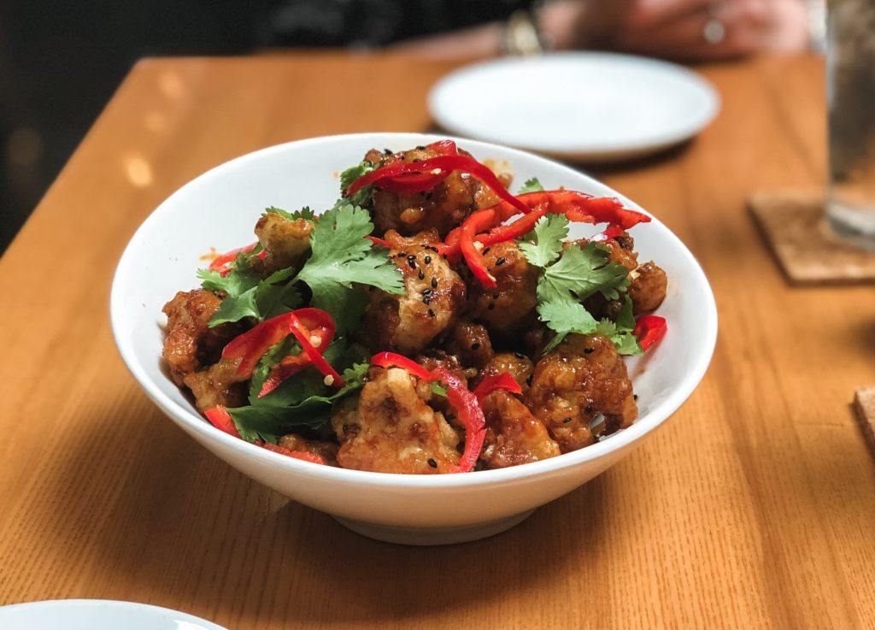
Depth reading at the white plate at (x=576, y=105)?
The depth is 841 millimeters.
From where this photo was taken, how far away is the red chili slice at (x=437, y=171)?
Around 501 millimeters.
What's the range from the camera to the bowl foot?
464 millimeters from the camera.
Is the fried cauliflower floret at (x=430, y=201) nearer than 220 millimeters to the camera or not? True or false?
false
